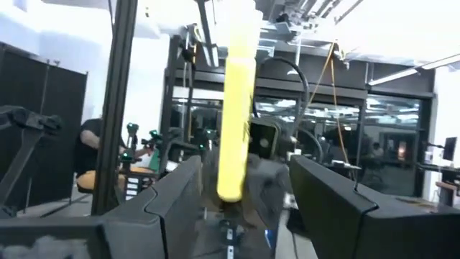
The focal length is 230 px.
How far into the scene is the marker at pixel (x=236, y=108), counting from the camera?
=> Somewhere near 138 millimetres.
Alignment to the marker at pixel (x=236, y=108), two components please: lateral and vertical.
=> 6 millimetres to the left and 18 millimetres up in the gripper frame.
